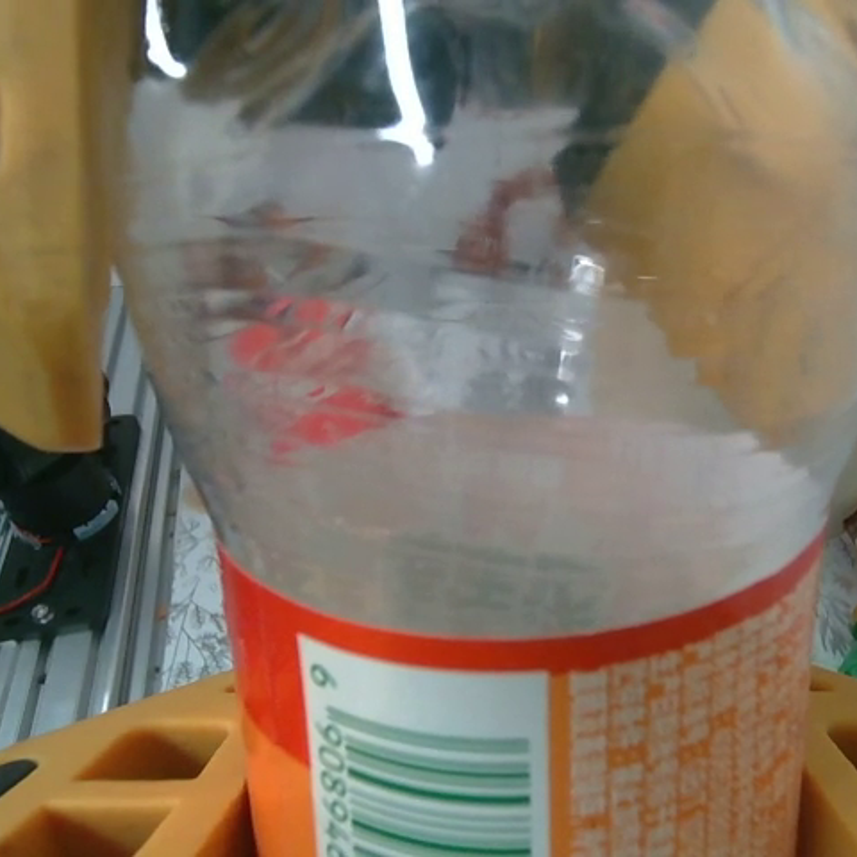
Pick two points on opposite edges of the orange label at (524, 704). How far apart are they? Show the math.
Physical size: about 4.6 cm
Edge pixels: (246, 710), (805, 698)
Apparent size = sqrt((805 - 246)^2 + (710 - 698)^2) = 559 px
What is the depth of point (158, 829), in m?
0.06
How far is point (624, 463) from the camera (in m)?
0.05
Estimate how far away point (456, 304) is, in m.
0.05
